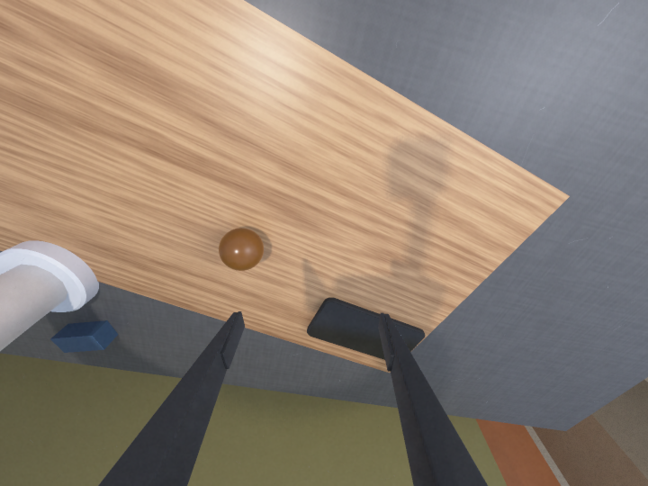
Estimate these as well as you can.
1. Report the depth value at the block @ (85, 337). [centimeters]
Roughly 30.7 cm
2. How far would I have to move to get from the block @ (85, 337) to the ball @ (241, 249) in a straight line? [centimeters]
Roughly 26.5 cm
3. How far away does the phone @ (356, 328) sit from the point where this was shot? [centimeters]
Roughly 31.8 cm
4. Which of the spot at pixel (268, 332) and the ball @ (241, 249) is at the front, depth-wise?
The ball @ (241, 249)
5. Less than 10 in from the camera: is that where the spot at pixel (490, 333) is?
No
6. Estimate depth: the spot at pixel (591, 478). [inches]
Roughly 43.4 in
